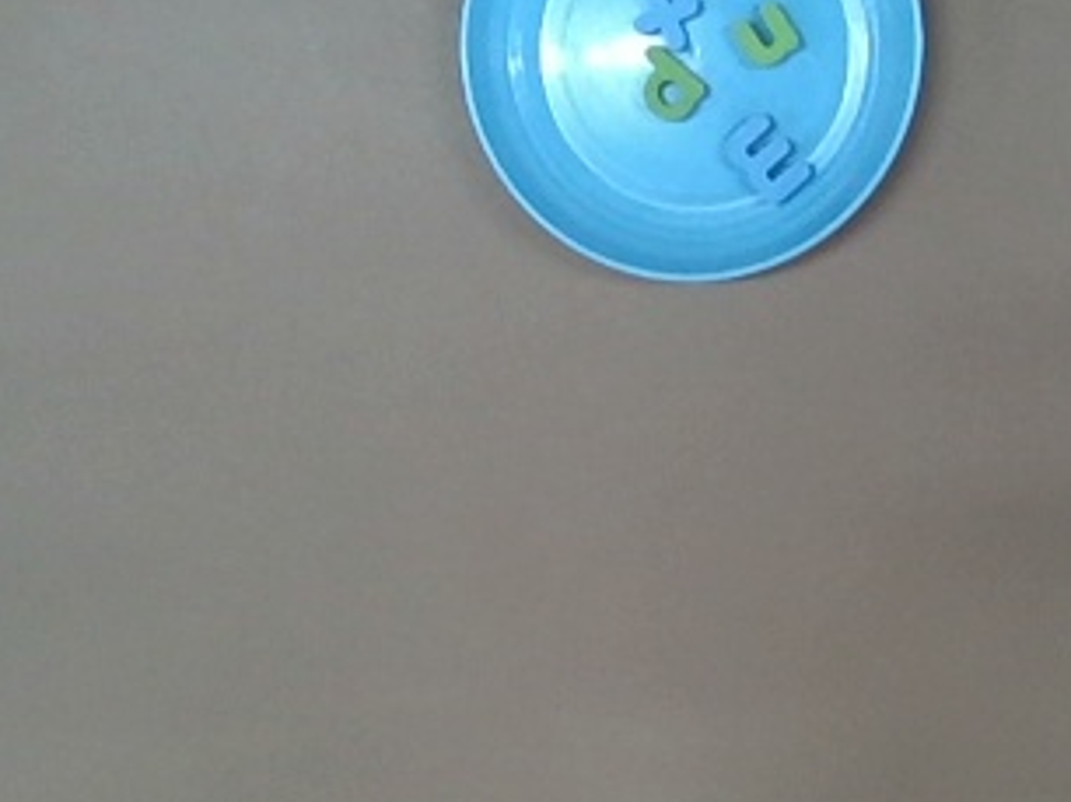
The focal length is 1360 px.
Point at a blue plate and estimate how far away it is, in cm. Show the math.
Location: (691, 19)
Edges: (463, 43), (922, 43)
Apparent size = 922 − 463 = 459 px
Physical size ≈ 19.9 cm
Distance = focal length × physical size ÷ apparent size = 1360 × 19.9 ÷ 459 = 59.0 cm
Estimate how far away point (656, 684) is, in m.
0.659
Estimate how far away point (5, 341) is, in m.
0.651
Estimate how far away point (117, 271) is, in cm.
64.1
